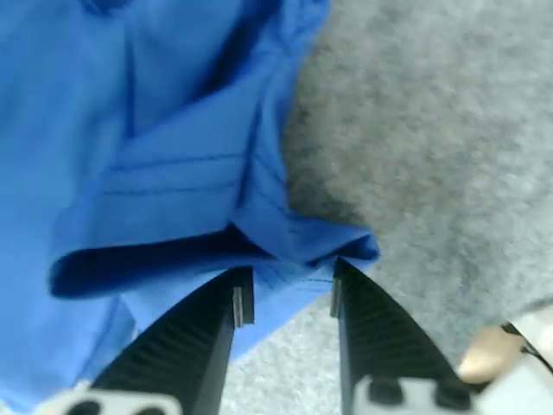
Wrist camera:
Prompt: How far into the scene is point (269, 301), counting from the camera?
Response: About 5.4 inches.

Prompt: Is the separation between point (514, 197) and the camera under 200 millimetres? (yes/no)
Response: Yes.

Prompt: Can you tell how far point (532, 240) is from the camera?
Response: About 5.5 inches.

